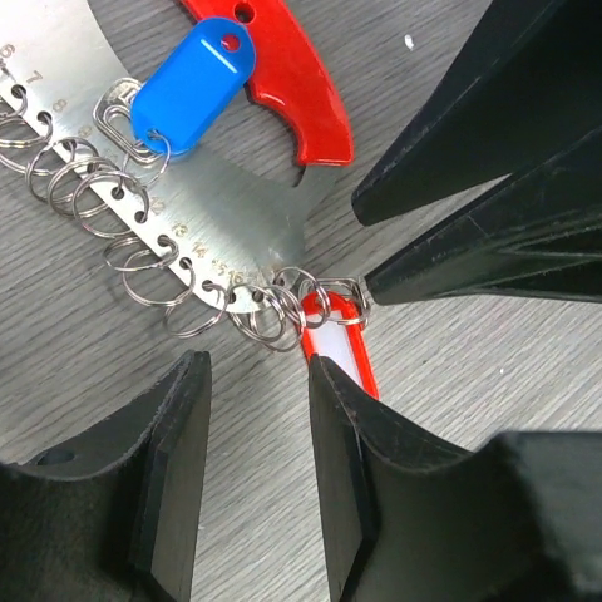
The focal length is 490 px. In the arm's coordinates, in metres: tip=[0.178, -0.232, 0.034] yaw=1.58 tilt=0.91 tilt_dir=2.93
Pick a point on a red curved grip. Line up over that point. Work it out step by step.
Red curved grip: at (291, 84)
Spot straight below the gripper: (241, 357)
Error right in the image: about 0.014 m
Error up in the image: about 0.091 m
Image right, in the arm's axes = (cos(yaw), sin(yaw)) = (cos(1.58), sin(1.58)) = (-0.009, 1.000)
Image up, in the arm's axes = (-sin(yaw), cos(yaw)) = (-1.000, -0.009)
Move = error right * image right + error up * image up = 0.014 * (-0.009, 1.000) + 0.091 * (-1.000, -0.009) = (-0.091, 0.013) m
Target = tip + move = (0.178, -0.232) + (-0.091, 0.013) = (0.087, -0.219) m
Distance to move = sqrt((-0.091)^2 + 0.013^2) = 0.092 m
Lined up before the move (within 0.02 m)? 0.092 >= 0.02, so no
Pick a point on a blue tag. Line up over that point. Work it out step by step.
Blue tag: at (191, 88)
Spot straight below the gripper: (241, 357)
Error right in the image: about -0.020 m
Error up in the image: about 0.084 m
Image right, in the arm's axes = (cos(yaw), sin(yaw)) = (cos(1.58), sin(1.58)) = (-0.009, 1.000)
Image up, in the arm's axes = (-sin(yaw), cos(yaw)) = (-1.000, -0.009)
Move = error right * image right + error up * image up = -0.020 * (-0.009, 1.000) + 0.084 * (-1.000, -0.009) = (-0.084, -0.021) m
Target = tip + move = (0.178, -0.232) + (-0.084, -0.021) = (0.094, -0.253) m
Distance to move = sqrt((-0.084)^2 + (-0.021)^2) = 0.087 m
Lined up before the move (within 0.02 m)? 0.087 >= 0.02, so no
